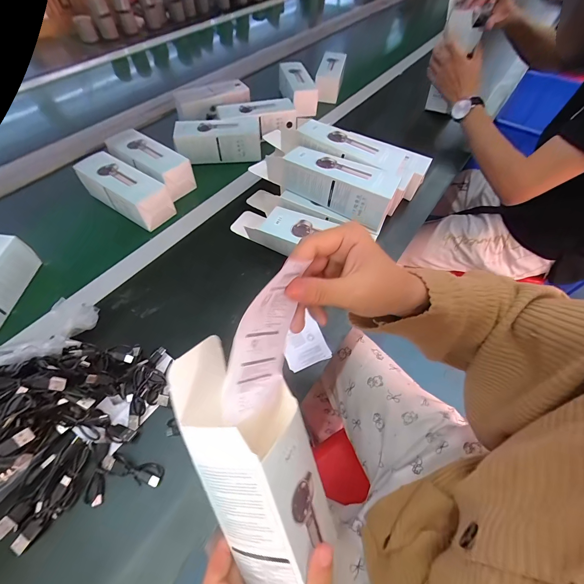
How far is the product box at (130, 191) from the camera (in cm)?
50.4
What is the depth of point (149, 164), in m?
0.51
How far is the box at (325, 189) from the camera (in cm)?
44.8
